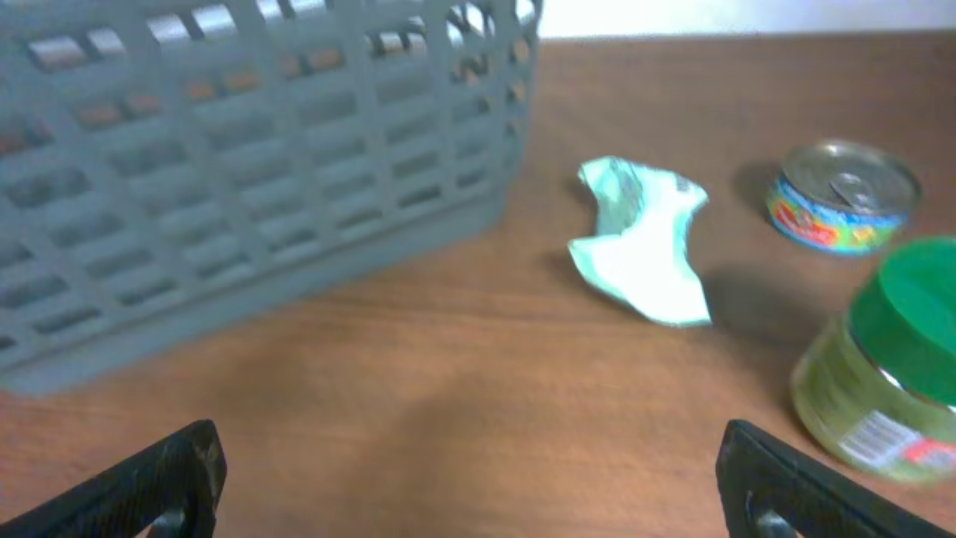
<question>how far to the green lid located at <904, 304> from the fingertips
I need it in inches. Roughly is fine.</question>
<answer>7</answer>
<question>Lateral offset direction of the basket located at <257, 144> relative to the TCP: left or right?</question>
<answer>left</answer>
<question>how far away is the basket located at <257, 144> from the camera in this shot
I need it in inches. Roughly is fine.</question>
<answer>8</answer>
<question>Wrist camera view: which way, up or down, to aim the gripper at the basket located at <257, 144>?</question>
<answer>up</answer>
